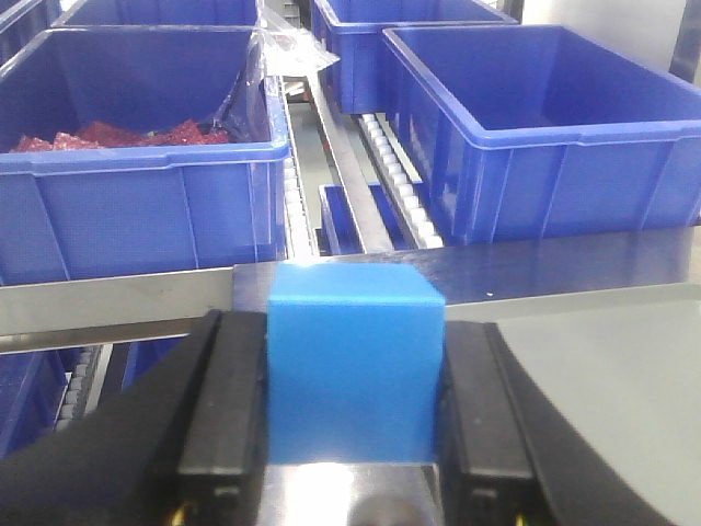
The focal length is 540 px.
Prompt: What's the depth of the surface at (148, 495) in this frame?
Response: roughly 2.7in

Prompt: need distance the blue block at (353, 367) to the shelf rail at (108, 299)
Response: roughly 22.1in

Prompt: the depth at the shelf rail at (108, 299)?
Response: roughly 23.6in

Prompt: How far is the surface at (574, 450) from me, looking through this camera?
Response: roughly 3.1in

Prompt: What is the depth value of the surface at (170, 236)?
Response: roughly 23.1in

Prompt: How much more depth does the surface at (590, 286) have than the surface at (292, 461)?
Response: roughly 17.7in

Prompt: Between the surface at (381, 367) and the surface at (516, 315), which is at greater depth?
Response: the surface at (516, 315)

